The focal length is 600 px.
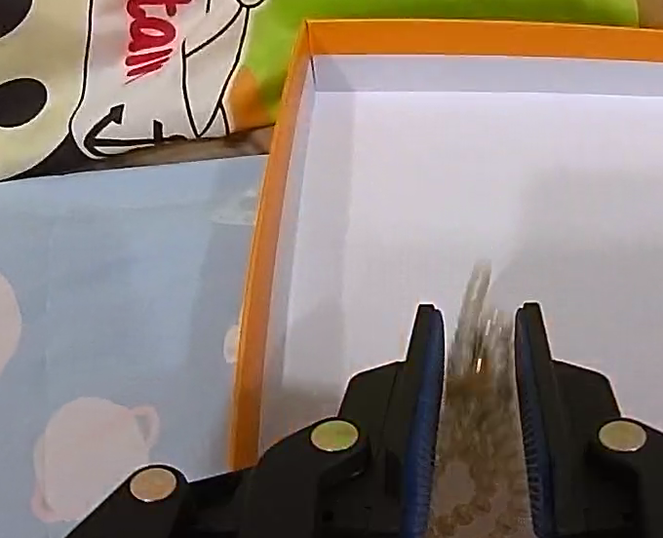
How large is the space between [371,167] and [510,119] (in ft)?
0.173

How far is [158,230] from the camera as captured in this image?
183mm

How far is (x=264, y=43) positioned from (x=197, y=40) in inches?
1.02

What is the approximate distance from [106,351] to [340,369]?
67 millimetres

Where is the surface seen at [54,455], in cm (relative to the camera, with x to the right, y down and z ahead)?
(-7.7, 5.2, 14.5)

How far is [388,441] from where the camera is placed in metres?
0.085

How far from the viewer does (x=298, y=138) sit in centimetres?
18.4

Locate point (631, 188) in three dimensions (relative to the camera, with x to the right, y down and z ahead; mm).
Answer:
(97, -25, 177)

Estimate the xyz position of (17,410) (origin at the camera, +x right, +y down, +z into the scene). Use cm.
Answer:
(-9.2, 4.3, 15.3)

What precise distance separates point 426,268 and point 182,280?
0.071m

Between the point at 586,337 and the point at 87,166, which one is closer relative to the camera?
the point at 586,337

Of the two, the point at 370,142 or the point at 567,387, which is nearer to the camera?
the point at 567,387

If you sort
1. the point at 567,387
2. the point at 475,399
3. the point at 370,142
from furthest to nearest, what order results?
the point at 370,142
the point at 475,399
the point at 567,387

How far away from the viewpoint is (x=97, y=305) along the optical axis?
0.170 metres

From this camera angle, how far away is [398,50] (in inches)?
7.70

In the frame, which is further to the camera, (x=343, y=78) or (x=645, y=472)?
(x=343, y=78)

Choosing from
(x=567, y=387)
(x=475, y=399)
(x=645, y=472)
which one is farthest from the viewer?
(x=475, y=399)

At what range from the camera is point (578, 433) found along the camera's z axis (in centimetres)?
8.0

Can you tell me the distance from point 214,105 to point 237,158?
0.020 meters

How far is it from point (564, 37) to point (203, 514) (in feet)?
0.602

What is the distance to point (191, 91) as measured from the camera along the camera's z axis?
0.657 ft

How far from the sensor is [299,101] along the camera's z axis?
188mm

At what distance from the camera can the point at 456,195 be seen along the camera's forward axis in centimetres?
18.2
